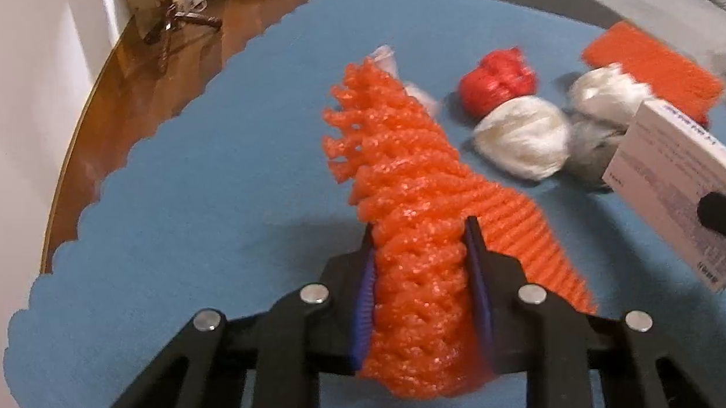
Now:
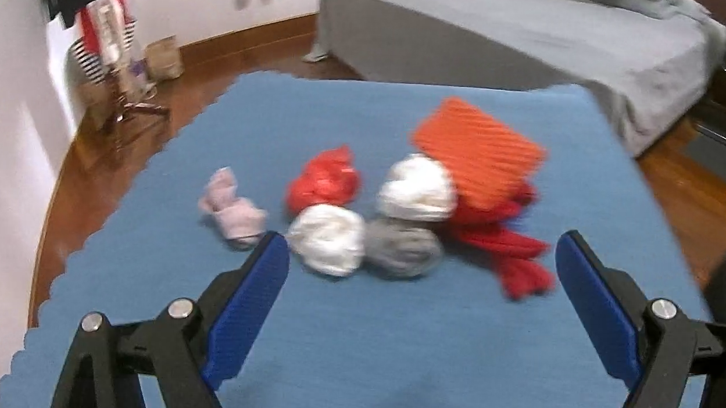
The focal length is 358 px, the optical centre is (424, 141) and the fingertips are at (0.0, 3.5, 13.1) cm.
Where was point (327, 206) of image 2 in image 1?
[530, 99]
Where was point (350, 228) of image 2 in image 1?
[558, 127]
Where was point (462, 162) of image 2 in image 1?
[653, 81]
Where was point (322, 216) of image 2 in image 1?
[529, 108]
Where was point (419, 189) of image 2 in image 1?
[630, 96]
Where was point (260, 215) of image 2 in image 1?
[434, 106]
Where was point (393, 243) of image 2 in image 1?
[604, 147]
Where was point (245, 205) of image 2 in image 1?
[415, 91]
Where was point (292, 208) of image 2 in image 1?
[470, 101]
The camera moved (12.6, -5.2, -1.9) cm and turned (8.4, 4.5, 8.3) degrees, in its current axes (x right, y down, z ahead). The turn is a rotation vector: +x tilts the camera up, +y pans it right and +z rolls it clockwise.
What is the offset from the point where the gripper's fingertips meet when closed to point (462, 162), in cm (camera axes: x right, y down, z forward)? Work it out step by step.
Match in image 1: (653, 81)
Lens distortion: too large to triangulate
Depth by eye ≈ 27.7 cm
Right of the camera = (x - centre x) * depth / focal length = (462 - 424) * 27.7 / 358 = 2.9 cm
Down from the camera = (y - centre y) * depth / focal length = (162 - 141) * 27.7 / 358 = 1.6 cm
From the fingertips = (right, down, depth) - fingertips = (2.9, 1.6, 27.7) - (0.0, 3.5, 13.1) = (2.9, -1.9, 14.6) cm
Would closing now pinch that exact spot? no
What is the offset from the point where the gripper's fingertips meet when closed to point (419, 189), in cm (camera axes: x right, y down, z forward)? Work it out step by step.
Match in image 1: (630, 96)
Lens distortion: too large to triangulate
Depth by eye ≈ 25.0 cm
Right of the camera = (x - centre x) * depth / focal length = (419 - 424) * 25.0 / 358 = -0.3 cm
Down from the camera = (y - centre y) * depth / focal length = (189 - 141) * 25.0 / 358 = 3.4 cm
From the fingertips = (right, down, depth) - fingertips = (-0.3, 3.4, 25.0) - (0.0, 3.5, 13.1) = (-0.3, -0.1, 11.9) cm
Would closing now pinch that exact spot? no
